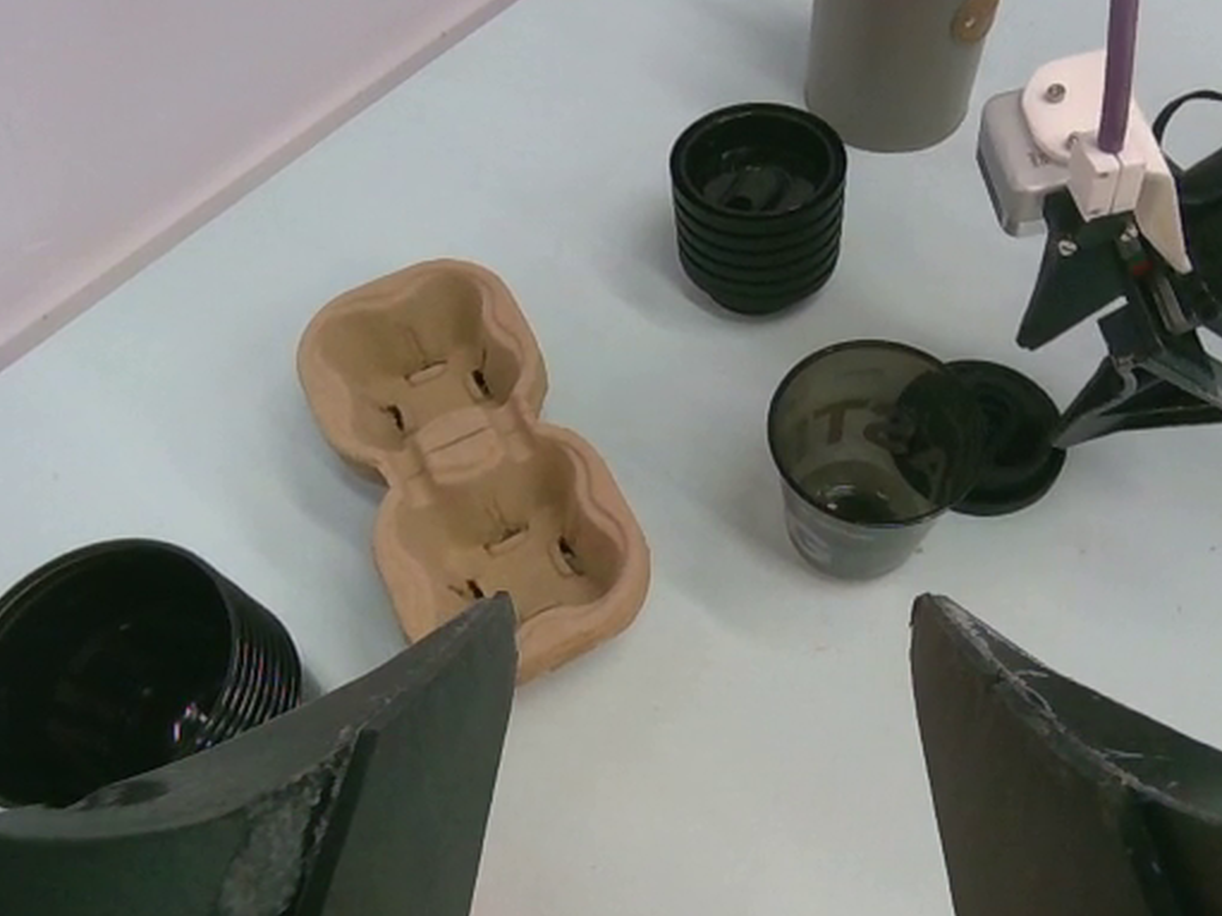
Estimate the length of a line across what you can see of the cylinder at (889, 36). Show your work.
Physical size ≈ 9.9 cm
Endpoints: (811, 30), (982, 45)
Size in pixels = √((982 − 811)² + (45 − 30)²) = 172 px
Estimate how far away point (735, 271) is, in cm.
48.0
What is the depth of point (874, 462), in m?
0.437
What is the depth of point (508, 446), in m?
0.418
